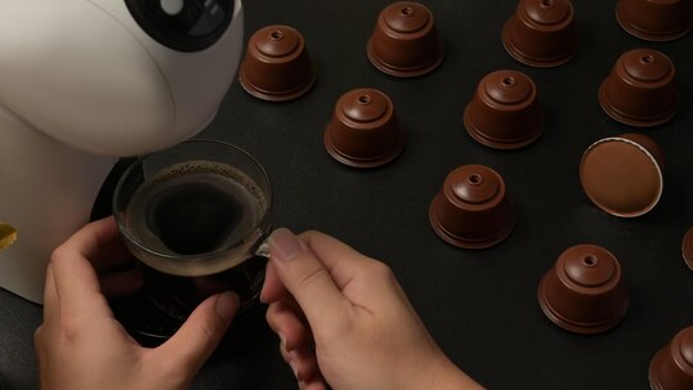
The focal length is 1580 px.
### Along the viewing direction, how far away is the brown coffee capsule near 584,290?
About 912 millimetres.

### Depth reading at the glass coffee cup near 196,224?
About 887 millimetres.

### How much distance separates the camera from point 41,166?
About 860 millimetres.

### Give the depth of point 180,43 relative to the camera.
About 784 millimetres.

